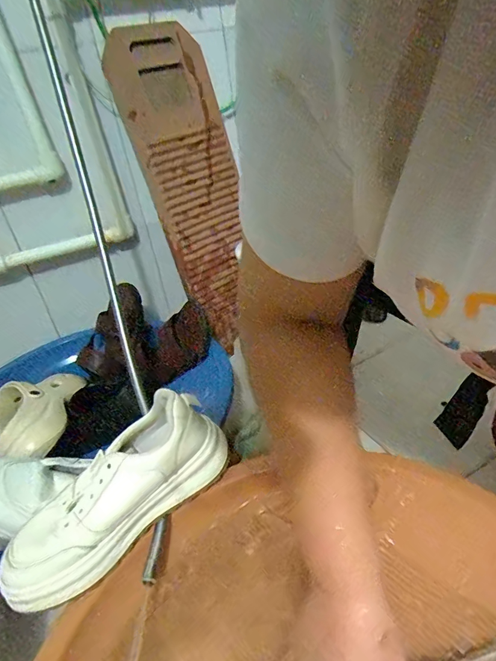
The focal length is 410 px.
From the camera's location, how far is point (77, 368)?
0.835 metres

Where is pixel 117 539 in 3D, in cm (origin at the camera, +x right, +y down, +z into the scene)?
(-12.6, 20.3, 39.3)

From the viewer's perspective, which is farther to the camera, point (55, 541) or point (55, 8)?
point (55, 8)

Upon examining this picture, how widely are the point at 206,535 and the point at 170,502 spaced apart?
74 mm

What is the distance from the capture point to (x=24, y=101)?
653 mm

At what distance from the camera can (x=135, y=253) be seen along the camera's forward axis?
0.897 m

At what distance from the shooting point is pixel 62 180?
2.668ft

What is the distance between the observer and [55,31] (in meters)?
0.583

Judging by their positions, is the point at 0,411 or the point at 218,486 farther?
the point at 0,411

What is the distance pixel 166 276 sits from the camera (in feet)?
3.117

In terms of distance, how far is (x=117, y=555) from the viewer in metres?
0.397

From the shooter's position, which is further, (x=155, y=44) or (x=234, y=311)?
(x=234, y=311)

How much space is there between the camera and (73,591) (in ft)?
1.237

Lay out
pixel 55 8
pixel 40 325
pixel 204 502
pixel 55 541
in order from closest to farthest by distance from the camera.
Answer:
pixel 55 541, pixel 204 502, pixel 55 8, pixel 40 325

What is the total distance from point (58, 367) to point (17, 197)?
32.8 cm

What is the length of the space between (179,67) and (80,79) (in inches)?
7.47

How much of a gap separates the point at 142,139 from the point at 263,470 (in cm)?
58.8

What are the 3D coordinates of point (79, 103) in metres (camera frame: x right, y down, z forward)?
(-0.269, -0.363, 0.647)

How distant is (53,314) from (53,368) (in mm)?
267

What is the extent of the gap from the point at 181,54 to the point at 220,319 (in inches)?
20.16

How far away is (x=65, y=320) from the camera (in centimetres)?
106.4

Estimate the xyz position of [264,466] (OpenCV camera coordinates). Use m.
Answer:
(0.020, 0.165, 0.490)

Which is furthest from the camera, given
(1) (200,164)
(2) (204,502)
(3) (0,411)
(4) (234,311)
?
(4) (234,311)
